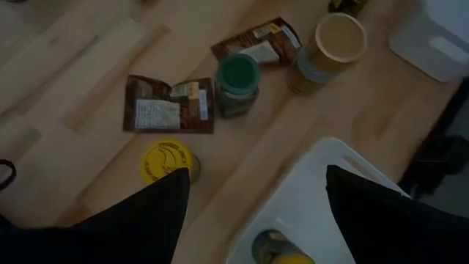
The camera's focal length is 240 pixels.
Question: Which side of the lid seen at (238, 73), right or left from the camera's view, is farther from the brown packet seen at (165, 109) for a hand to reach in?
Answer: Right.

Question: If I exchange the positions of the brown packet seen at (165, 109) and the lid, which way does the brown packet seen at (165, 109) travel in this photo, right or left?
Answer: Right.

